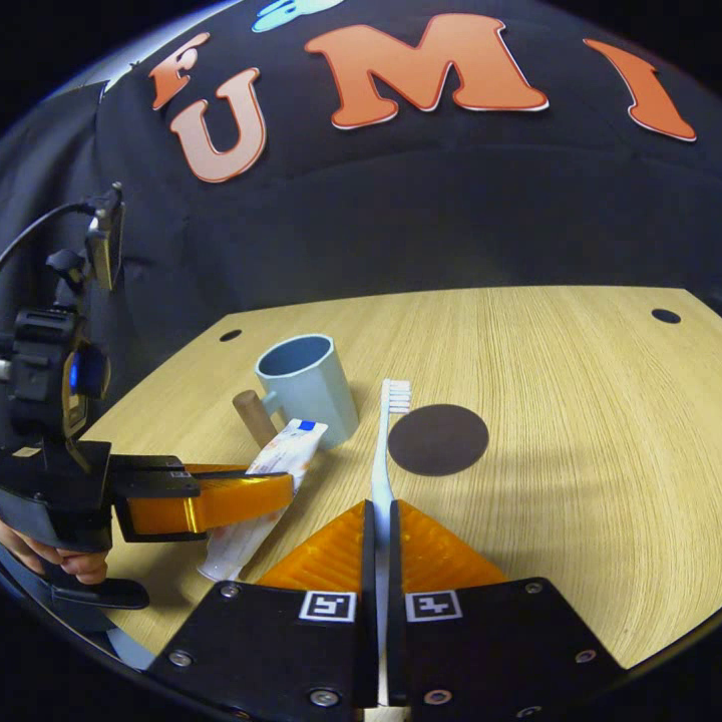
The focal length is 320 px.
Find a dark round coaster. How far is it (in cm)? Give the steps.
Position in the image: (438, 439)
Edge pixels: (388, 440), (488, 440)
Size in pixels = 488 - 388 = 100 px
Physical size ≈ 9.2 cm
Depth = focal length · physical size / size in pixels = 320 · 9.2 / 100 = 29.4 cm
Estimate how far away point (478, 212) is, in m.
0.468
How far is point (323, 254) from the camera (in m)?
0.637
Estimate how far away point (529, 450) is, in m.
0.245
